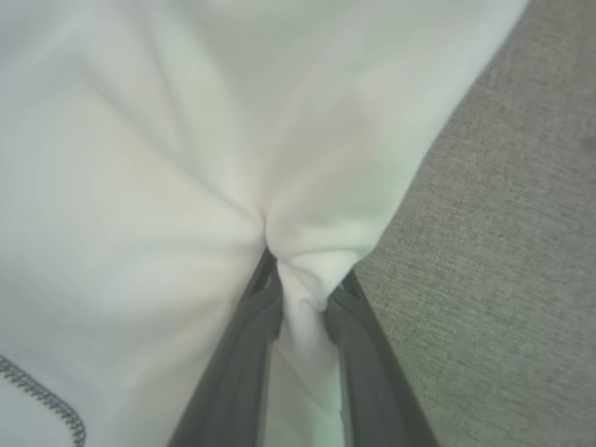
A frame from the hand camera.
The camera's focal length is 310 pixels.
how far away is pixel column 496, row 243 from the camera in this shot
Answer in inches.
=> 4 in.
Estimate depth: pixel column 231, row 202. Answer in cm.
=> 10 cm.
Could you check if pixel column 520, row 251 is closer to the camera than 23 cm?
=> Yes.
